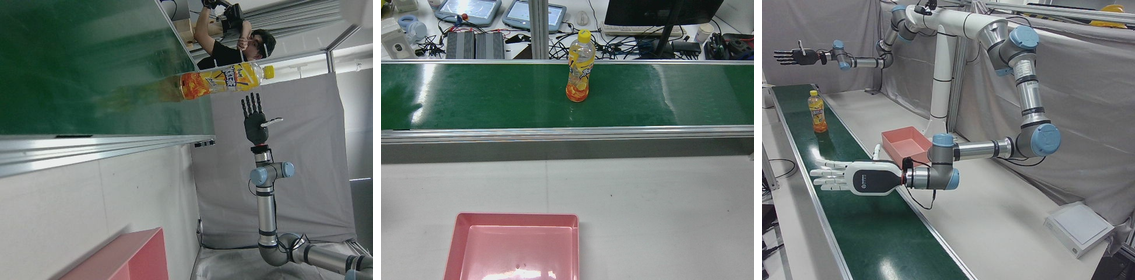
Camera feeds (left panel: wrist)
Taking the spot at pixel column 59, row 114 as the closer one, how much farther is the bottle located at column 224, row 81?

18.9 inches

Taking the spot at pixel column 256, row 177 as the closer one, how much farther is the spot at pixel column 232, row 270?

8.6 inches

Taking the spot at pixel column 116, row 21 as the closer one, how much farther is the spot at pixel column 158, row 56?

6.7 inches

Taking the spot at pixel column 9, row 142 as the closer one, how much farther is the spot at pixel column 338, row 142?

57.1 inches

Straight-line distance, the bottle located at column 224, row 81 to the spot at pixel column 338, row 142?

48.8 inches

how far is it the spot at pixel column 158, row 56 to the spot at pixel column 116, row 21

6.8 inches

